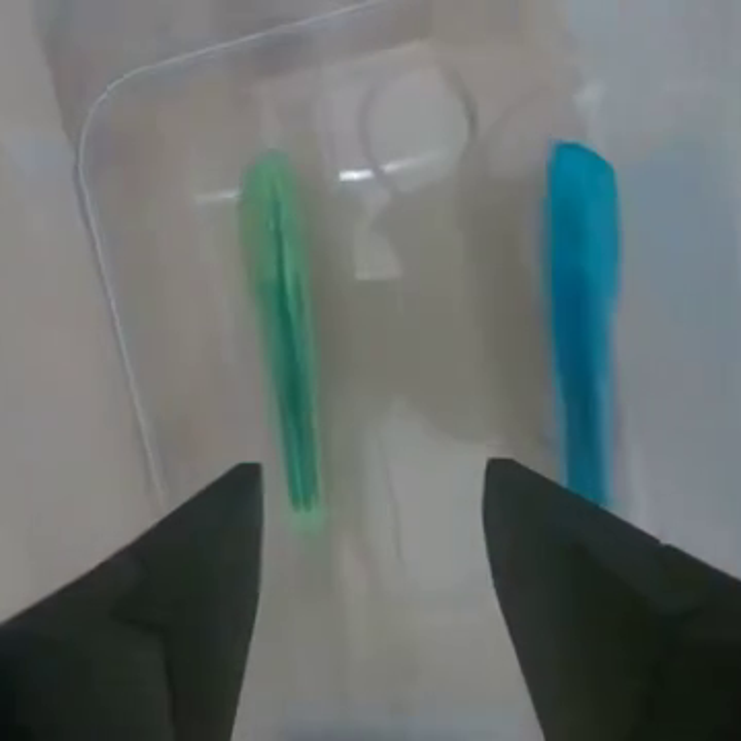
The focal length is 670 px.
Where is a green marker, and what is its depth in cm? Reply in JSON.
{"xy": [278, 328], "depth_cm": 16.1}
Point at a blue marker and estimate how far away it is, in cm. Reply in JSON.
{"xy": [581, 309], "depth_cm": 13.9}
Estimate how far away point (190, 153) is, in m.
0.159
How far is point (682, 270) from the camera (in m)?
0.141
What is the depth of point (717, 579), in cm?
6.7
